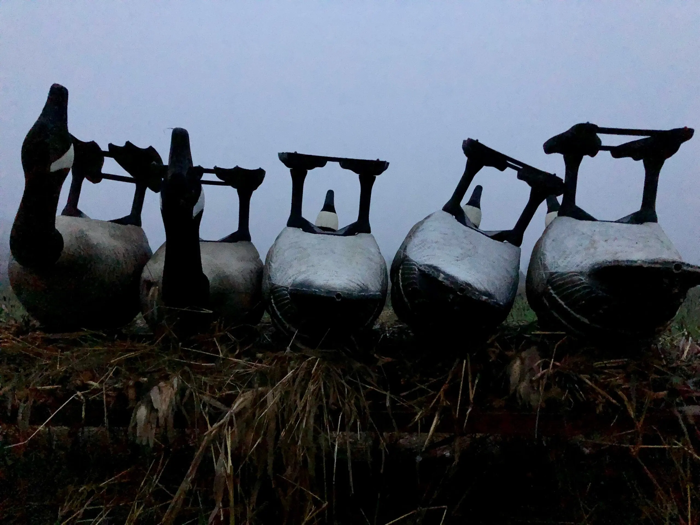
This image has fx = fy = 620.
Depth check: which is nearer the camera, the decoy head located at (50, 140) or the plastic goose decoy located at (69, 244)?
decoy head

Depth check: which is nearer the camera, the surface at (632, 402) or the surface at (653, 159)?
surface at (632, 402)

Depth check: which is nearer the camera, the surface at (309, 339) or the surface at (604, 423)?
surface at (604, 423)

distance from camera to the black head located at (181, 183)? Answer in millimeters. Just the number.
989

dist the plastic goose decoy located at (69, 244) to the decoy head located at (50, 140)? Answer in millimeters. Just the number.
229

